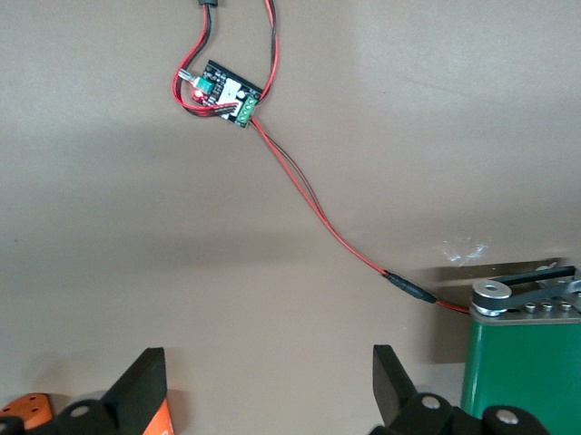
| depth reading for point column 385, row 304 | 356 mm |
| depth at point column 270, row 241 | 336 mm |
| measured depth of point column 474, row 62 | 283 mm |
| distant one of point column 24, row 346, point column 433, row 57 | point column 24, row 346 |
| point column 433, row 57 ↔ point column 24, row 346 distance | 496 mm |
